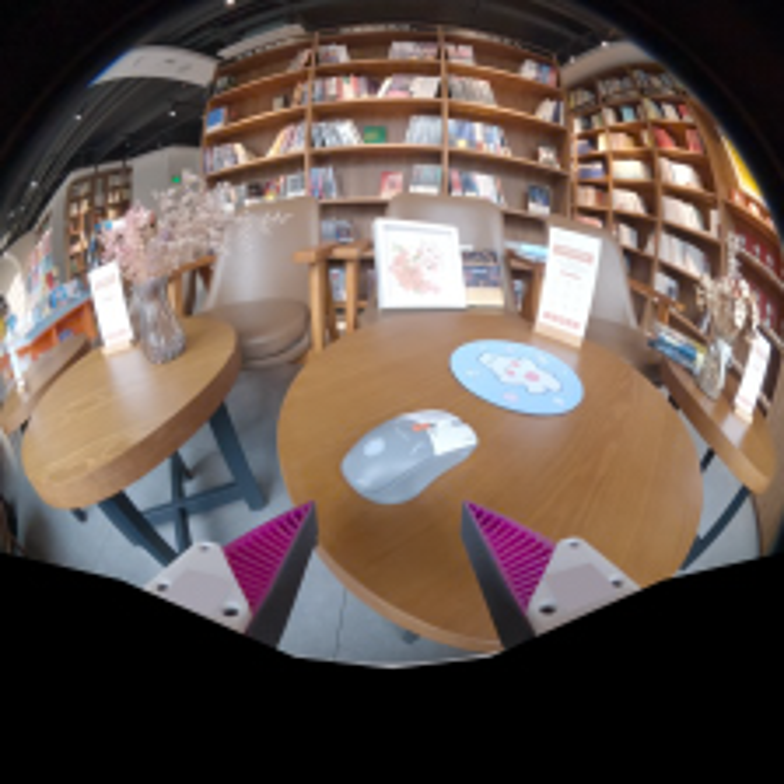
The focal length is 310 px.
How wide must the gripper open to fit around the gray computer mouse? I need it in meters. around 0.063m
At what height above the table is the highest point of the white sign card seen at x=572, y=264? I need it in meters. around 0.200m
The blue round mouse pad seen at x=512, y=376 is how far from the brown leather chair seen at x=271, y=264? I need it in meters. around 1.005m
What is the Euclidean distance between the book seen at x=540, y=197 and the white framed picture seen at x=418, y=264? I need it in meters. around 1.522m
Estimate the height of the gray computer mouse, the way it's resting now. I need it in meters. around 0.036m
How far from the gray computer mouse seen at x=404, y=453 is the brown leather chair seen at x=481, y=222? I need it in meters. around 1.071m
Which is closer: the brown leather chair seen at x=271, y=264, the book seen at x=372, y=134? the brown leather chair
